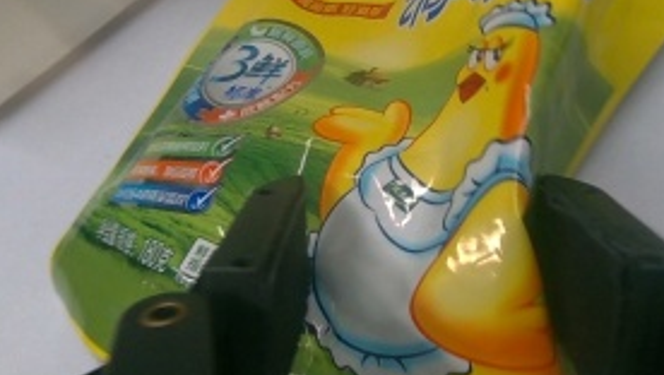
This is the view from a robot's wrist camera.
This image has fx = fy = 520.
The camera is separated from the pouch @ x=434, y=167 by 9.8 cm.
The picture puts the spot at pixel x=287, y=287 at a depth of 7.5 cm.
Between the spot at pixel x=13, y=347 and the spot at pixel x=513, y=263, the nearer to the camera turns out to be the spot at pixel x=513, y=263.
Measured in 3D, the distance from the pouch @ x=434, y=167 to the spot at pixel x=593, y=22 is 4.1 cm.
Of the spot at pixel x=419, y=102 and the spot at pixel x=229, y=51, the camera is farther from the spot at pixel x=229, y=51.
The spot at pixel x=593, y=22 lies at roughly 9.5 cm from the camera.
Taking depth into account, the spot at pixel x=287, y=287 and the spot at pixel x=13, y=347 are 11.4 cm apart.
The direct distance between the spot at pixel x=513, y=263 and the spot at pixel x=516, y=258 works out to 0.1 cm.
